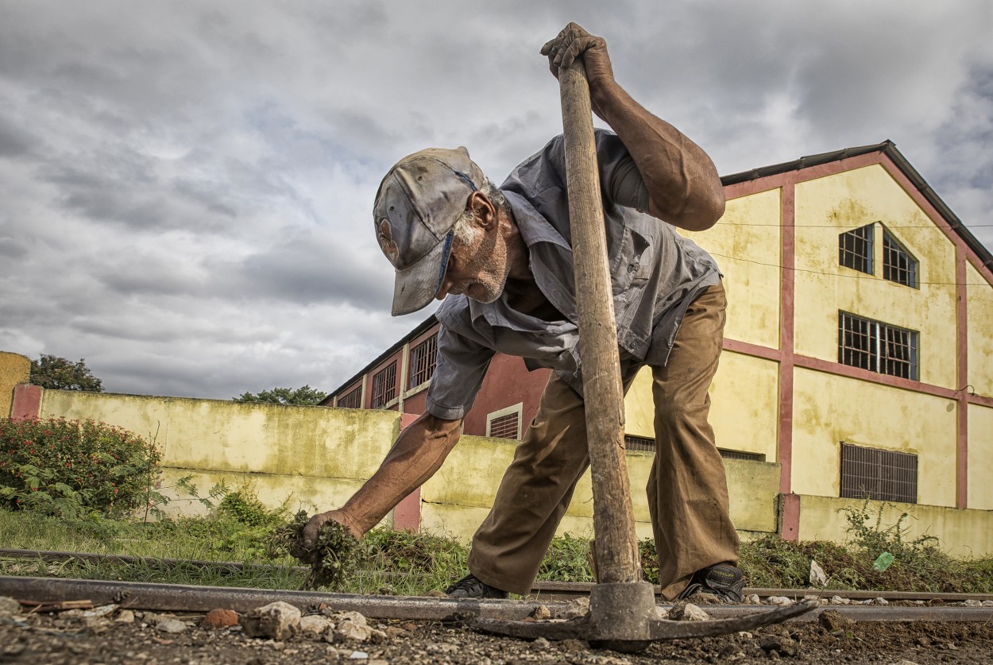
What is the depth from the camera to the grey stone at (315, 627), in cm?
194.1
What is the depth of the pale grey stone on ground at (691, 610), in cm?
229.1
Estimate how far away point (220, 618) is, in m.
1.93
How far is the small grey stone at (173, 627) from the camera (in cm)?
184.0
